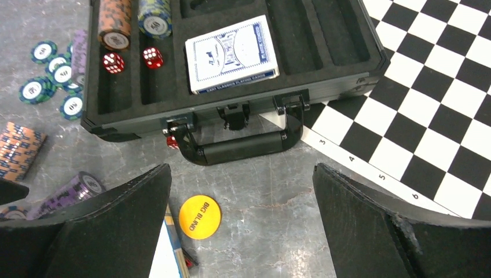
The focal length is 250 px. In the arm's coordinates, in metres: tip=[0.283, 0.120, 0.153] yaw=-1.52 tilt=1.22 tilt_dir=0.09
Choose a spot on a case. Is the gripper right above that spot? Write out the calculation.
Case: pixel (142, 103)
Going straight down, the gripper lands at: (256, 195)
Error right in the image ≈ -0.118 m
Error up in the image ≈ 0.090 m
Image right, in the arm's axes = (cos(yaw), sin(yaw)) = (cos(-1.52), sin(-1.52)) = (0.051, -0.999)
Image up, in the arm's axes = (-sin(yaw), cos(yaw)) = (0.999, 0.051)
Move = error right × image right + error up × image up = -0.118 × (0.051, -0.999) + 0.090 × (0.999, 0.051) = (0.084, 0.122) m
Goal = tip + move = (0.283, 0.120) + (0.084, 0.122) = (0.367, 0.242) m
Distance to move = √(0.084² + 0.122²) = 0.148 m
Lined up (within 0.02 m)? 0.148 ≥ 0.02, so no
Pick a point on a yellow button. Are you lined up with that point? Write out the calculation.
Yellow button: pixel (200, 214)
Going straight down, the gripper lands at: (256, 195)
Error right in the image ≈ -0.064 m
Error up in the image ≈ -0.021 m
Image right, in the arm's axes = (cos(yaw), sin(yaw)) = (cos(-1.52), sin(-1.52)) = (0.051, -0.999)
Image up, in the arm's axes = (-sin(yaw), cos(yaw)) = (0.999, 0.051)
Move = error right × image right + error up × image up = -0.064 × (0.051, -0.999) + (-0.021) × (0.999, 0.051) = (-0.024, 0.063) m
Goal = tip + move = (0.283, 0.120) + (-0.024, 0.063) = (0.259, 0.183) m
Distance to move = √((-0.024)² + 0.063²) = 0.067 m
Lined up (within 0.02 m)? 0.067 ≥ 0.02, so no
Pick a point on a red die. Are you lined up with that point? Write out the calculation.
Red die: pixel (113, 62)
Going straight down, the gripper lands at: (256, 195)
Error right in the image ≈ -0.165 m
Error up in the image ≈ 0.153 m
Image right, in the arm's axes = (cos(yaw), sin(yaw)) = (cos(-1.52), sin(-1.52)) = (0.051, -0.999)
Image up, in the arm's axes = (-sin(yaw), cos(yaw)) = (0.999, 0.051)
Move = error right × image right + error up × image up = -0.165 × (0.051, -0.999) + 0.153 × (0.999, 0.051) = (0.144, 0.173) m
Goal = tip + move = (0.283, 0.120) + (0.144, 0.173) = (0.427, 0.293) m
Distance to move = √(0.144² + 0.173²) = 0.225 m
Lined up (within 0.02 m)? 0.225 ≥ 0.02, so no
